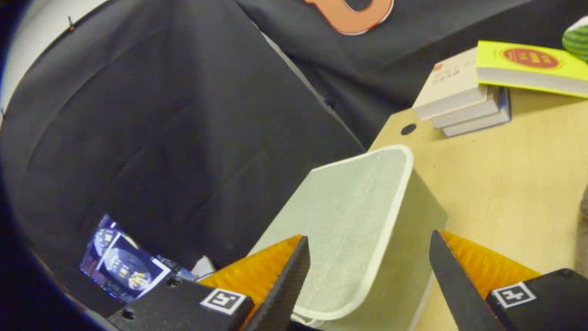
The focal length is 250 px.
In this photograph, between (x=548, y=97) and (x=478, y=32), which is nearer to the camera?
(x=548, y=97)

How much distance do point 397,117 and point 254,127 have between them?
1.849 feet

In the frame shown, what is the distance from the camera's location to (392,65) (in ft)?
2.48

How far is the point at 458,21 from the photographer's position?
491mm

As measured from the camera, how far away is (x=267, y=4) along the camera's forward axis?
0.88 m

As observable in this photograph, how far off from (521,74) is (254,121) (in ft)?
3.04

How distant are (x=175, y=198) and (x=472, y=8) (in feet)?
4.16

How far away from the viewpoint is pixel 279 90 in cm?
103.6

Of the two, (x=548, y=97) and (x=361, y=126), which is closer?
(x=548, y=97)

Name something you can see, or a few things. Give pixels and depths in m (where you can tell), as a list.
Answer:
- yellow-covered book [535, 68]: 0.262 m
- light wooden table [528, 176]: 0.254 m
- pale green fabric storage box [358, 238]

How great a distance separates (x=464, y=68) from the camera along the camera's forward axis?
1.451 feet

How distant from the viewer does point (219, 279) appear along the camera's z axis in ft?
0.33

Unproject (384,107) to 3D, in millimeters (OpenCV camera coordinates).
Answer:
(360, -267, 952)

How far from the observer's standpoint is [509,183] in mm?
277

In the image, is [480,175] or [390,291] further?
[480,175]

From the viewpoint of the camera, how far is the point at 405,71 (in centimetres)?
74.3

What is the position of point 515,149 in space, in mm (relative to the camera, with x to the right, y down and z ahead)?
(368, -21, 307)

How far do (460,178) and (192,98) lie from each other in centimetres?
98.1
